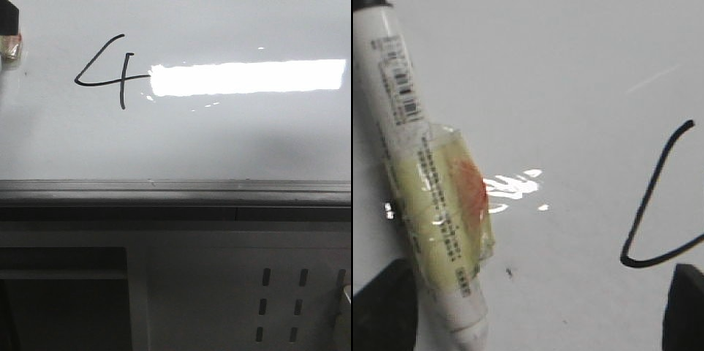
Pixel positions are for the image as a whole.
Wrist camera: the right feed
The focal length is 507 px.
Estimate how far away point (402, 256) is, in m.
0.168
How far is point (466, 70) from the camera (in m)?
0.171
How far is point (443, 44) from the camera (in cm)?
16.9
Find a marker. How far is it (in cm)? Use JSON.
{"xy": [426, 194], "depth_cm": 15.2}
